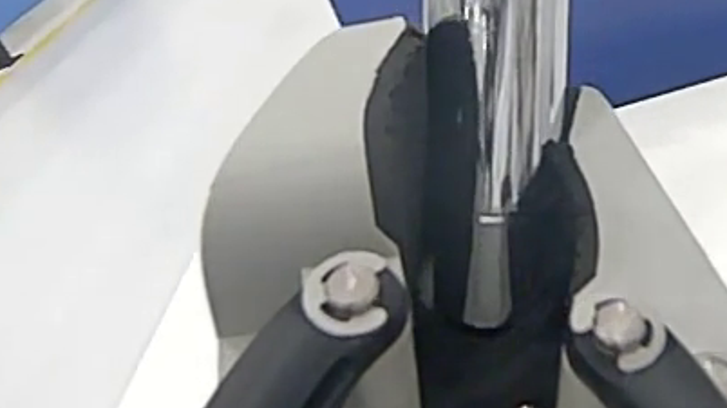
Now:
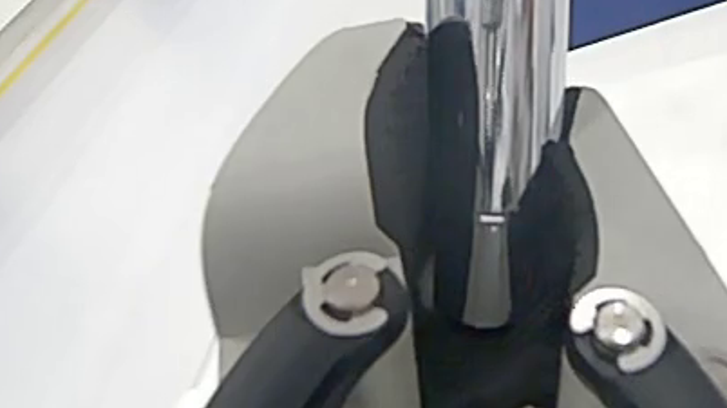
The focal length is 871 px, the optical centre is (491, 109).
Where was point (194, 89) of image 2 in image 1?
[91, 191]
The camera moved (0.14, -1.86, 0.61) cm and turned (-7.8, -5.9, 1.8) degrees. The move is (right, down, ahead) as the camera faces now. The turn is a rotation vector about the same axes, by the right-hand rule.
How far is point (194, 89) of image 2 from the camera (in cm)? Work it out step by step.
Match in image 1: (91, 191)
Lens distortion: small
Corrected for the turn = (91, 191) rotated by (7.8, 5.9, -1.8) degrees = (197, 82)
Disparity in y = 82 - 89 = -7 px, too small to triangulate
Estimated depth ≈ 263.1 cm
